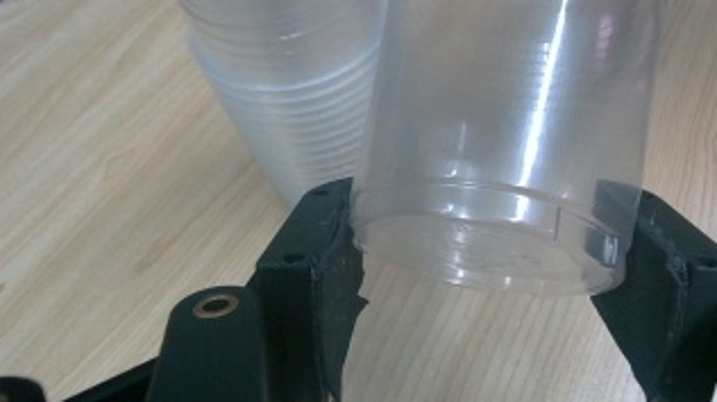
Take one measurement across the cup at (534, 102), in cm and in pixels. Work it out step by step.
Actual size ~ 4.9 cm
Endpoints: (376, 80), (645, 118)
Size in pixels = sqrt((645 - 376)**2 + (118 - 80)**2) = 272 px
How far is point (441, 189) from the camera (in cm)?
7.9
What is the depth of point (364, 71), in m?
0.160
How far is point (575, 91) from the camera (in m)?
0.080
